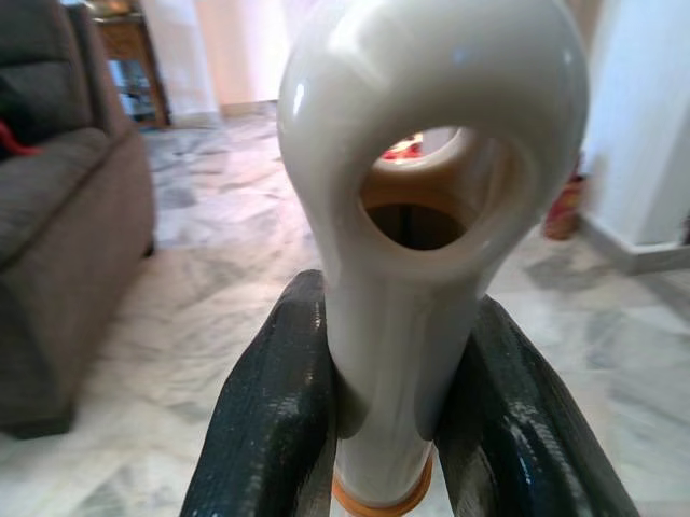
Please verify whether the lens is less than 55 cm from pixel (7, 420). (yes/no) no
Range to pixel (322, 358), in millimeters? Its depth is about 67 mm.
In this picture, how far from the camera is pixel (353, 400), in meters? About 0.068 m.
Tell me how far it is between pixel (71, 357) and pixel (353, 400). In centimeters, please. Straight line: 108.3 cm.
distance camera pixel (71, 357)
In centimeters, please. About 94.5 cm.
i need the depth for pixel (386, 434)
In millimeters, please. Somewhere near 73 mm.
